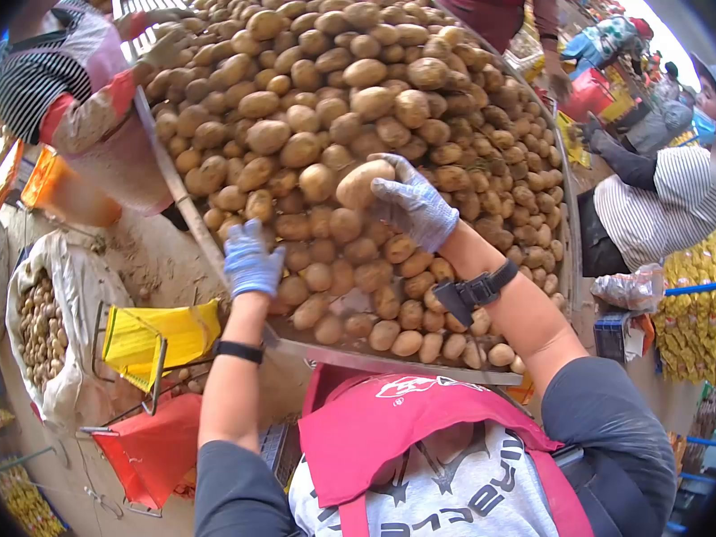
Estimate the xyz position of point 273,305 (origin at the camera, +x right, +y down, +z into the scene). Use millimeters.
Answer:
(-148, 64, 465)

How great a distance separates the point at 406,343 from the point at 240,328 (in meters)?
0.307

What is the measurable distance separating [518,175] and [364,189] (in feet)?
1.599

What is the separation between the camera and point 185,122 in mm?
416

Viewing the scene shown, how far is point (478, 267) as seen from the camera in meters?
0.307

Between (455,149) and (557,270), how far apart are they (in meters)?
0.491

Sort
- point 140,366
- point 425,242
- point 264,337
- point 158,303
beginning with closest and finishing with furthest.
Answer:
point 425,242
point 264,337
point 140,366
point 158,303

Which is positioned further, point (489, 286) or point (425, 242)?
point (425, 242)

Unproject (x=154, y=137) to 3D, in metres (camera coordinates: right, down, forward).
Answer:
(-0.449, -0.290, 0.432)

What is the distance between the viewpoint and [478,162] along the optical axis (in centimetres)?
52.4

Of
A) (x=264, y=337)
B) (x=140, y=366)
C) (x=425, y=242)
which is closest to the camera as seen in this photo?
(x=425, y=242)

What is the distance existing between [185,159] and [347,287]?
17.02 inches

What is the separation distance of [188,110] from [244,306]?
417 millimetres

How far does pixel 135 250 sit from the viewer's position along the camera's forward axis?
1238 mm

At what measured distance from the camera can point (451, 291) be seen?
34.9cm

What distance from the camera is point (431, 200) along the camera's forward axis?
11.91 inches

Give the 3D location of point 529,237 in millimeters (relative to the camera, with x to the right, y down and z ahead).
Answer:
(421, -75, 580)

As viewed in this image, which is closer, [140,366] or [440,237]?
[440,237]

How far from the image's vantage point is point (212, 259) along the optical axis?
0.438 metres

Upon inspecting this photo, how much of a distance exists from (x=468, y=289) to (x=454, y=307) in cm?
3.5

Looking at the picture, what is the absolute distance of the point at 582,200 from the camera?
0.615 meters

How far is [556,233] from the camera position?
63.4 cm
